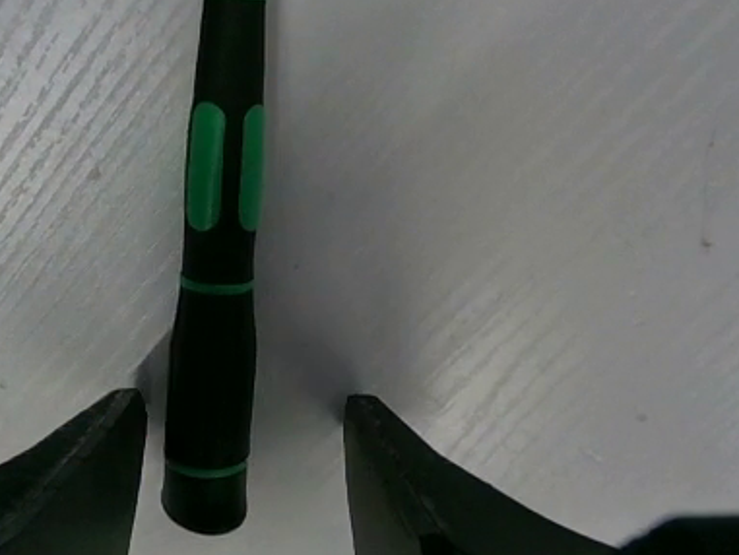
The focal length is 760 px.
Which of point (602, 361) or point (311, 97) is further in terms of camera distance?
point (602, 361)

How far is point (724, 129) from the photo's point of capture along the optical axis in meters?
0.14

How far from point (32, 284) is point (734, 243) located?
128 millimetres

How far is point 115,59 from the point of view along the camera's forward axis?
12.4cm

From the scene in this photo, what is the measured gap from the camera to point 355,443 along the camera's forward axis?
0.13 meters

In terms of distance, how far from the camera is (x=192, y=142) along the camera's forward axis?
0.12 m

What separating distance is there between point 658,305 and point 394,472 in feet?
0.23

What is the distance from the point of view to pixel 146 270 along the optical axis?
136mm

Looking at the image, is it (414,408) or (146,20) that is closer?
(146,20)

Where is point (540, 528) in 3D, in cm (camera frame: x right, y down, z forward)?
(1.8, 2.7, 8.3)

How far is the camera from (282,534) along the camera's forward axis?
0.16m

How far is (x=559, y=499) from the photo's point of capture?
0.16 metres

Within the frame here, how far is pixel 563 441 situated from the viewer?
156 millimetres

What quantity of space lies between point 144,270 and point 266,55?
0.145 feet

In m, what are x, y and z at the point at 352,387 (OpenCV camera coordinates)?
(-0.004, 0.021, 0.148)

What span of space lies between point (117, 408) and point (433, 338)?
2.36 inches

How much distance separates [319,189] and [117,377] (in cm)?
5.4

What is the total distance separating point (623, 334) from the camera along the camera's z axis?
5.87 inches

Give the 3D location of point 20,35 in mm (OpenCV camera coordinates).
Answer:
(-58, -40, 121)

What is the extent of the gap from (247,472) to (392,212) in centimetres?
6.1

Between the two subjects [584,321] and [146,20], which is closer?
[146,20]
